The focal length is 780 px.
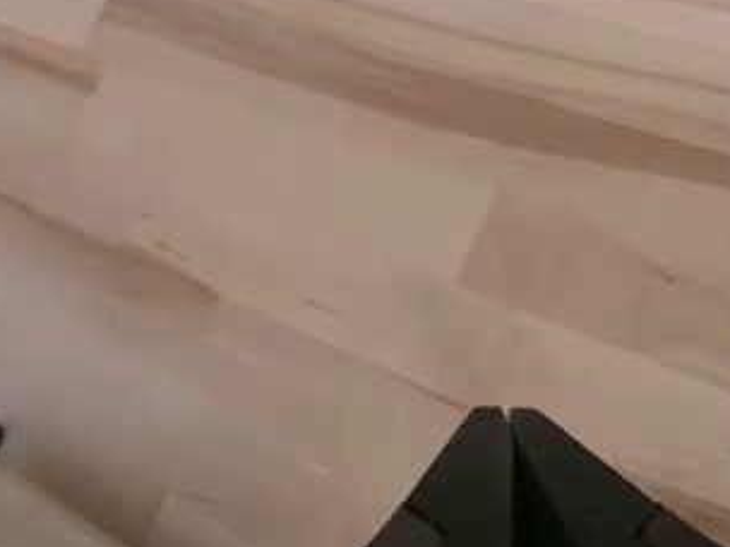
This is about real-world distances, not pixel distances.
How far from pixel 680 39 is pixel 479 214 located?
4.67 inches

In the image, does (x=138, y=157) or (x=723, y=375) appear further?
(x=138, y=157)

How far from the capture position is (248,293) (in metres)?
0.381

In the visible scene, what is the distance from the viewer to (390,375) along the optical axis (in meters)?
0.342

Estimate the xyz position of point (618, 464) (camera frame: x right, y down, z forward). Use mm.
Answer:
(99, 75, 295)

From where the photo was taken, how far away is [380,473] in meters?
0.329

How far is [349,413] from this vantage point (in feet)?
1.125

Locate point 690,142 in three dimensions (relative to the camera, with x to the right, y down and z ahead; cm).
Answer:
(13.8, -5.6, 32.3)

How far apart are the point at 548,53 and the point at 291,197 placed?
0.140 meters

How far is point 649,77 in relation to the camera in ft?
1.111

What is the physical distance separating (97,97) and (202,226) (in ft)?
0.378

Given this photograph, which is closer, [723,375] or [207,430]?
[723,375]

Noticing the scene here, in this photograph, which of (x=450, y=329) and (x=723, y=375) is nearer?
(x=723, y=375)

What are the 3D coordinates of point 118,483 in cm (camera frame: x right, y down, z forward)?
(-11.4, 9.9, 37.5)

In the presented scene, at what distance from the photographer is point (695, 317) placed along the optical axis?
30.0 cm

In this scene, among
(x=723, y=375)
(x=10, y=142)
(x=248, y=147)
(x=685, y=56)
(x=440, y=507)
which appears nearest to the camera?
(x=440, y=507)

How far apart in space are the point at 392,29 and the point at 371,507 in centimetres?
23.2

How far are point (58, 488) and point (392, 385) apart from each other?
174mm

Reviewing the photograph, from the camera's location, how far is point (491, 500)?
0.076 meters

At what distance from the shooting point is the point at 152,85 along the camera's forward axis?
1.461ft

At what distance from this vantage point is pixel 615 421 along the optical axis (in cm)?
30.0

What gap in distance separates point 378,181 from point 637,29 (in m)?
0.137

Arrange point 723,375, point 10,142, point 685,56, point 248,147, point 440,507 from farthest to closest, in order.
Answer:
point 10,142
point 248,147
point 685,56
point 723,375
point 440,507
